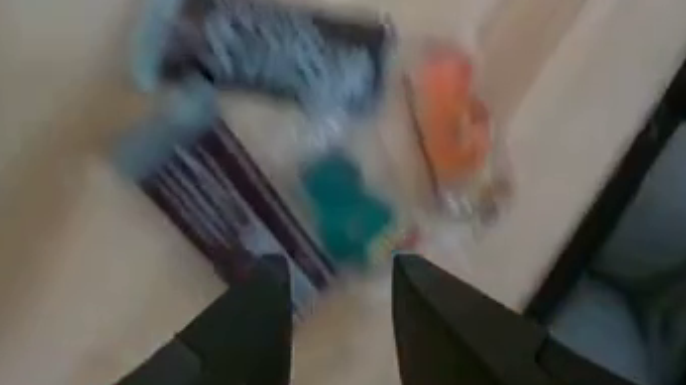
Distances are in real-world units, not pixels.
Next, the distance between pixel (269, 313) and pixel (263, 152).

Approx. 4.6 inches

depth from camera for pixel (152, 289)

Approx. 7.3 inches

Determine whether pixel (269, 313) is positioned at a distance of less than 2 inches from the camera. Yes or no?

No

How far does the camera sit from pixel (253, 87)?

Approx. 7.2 inches

Give me the direct distance from pixel (384, 45) to pixel (152, 289).

Approx. 4.0 inches

What's the z-distance of pixel (105, 59) from the camera?

Approx. 6.4 inches

How far is pixel (97, 333) from me, looking through this camera?

Approx. 7.1 inches

From where this photo was taken, how far away is pixel (263, 152)?

Approx. 7.7 inches

